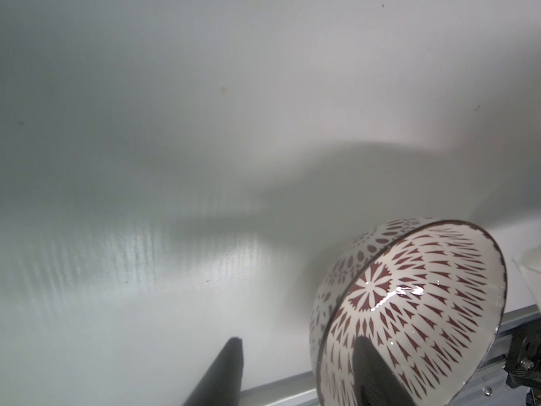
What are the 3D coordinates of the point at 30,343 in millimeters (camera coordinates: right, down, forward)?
(-110, 61, 130)

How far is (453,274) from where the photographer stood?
14.2 centimetres

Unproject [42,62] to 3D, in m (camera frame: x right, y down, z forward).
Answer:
(-0.084, -0.049, 0.105)

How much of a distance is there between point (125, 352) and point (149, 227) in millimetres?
67

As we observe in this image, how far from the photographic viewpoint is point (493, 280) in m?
0.127

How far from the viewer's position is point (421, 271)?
0.155 metres

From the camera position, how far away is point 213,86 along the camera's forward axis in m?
0.119

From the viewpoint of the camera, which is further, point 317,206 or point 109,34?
point 317,206

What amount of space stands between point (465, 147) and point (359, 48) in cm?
10.4

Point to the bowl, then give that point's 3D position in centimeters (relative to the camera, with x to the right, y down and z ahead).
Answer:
(418, 291), at (9.8, 5.5, 15.9)

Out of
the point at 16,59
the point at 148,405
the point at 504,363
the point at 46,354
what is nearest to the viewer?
the point at 16,59

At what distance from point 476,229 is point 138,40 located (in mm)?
169

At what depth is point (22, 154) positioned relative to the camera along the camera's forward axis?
0.111 m

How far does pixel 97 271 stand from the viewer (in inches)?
5.09

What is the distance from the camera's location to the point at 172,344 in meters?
0.149

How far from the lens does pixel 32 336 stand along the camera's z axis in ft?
0.424

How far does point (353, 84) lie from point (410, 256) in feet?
0.337

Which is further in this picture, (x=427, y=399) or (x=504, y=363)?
(x=504, y=363)
